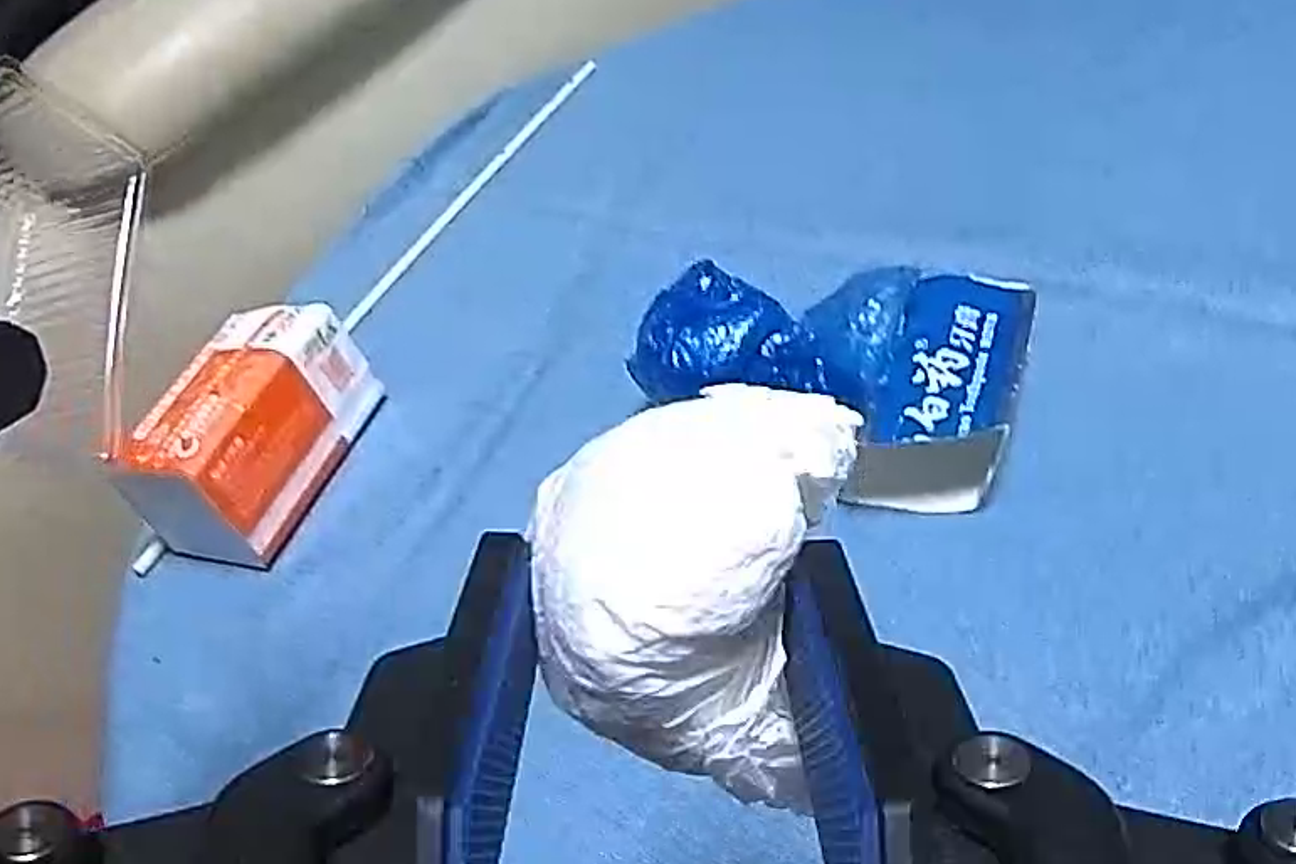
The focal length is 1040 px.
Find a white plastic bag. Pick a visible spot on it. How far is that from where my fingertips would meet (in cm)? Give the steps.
Where the fingertips would meet: at (655, 571), depth ~ 12.9 cm
White plastic bag: at (664, 533), depth ~ 10.8 cm
Ahead = object depth - fingertip depth = 10.8 - 12.9 = -2.1 cm
Right of the fingertips ~ 0.1 cm
Down from the fingertips ~ -1.0 cm
Straight-line distance = sqrt(ahead**2 + right**2 + down**2) = sqrt((-2.1)**2 + 0.1**2 + (-1.0)**2) = 2.3 cm
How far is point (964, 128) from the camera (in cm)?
55.3
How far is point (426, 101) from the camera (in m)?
0.834
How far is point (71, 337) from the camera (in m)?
0.194
